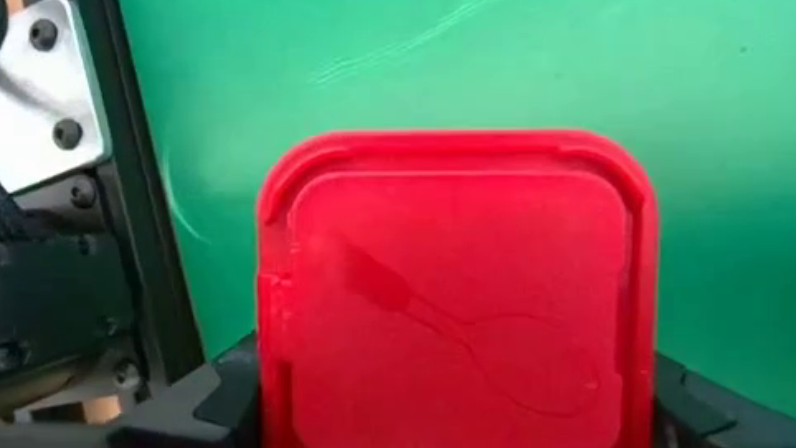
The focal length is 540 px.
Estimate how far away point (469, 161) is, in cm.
6.3
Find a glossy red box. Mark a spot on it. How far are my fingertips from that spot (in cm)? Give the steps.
Where the fingertips would meet: pixel (410, 320), depth ~ 11.0 cm
Glossy red box: pixel (453, 321), depth ~ 6.2 cm
Ahead = object depth - fingertip depth = 6.2 - 11.0 = -4.8 cm
Right of the fingertips ~ 0.1 cm
Down from the fingertips ~ -0.8 cm
Straight-line distance = sqrt(ahead**2 + right**2 + down**2) = sqrt((-4.8)**2 + 0.1**2 + (-0.8)**2) = 4.9 cm
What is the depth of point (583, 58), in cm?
14.1
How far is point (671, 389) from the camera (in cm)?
6.5
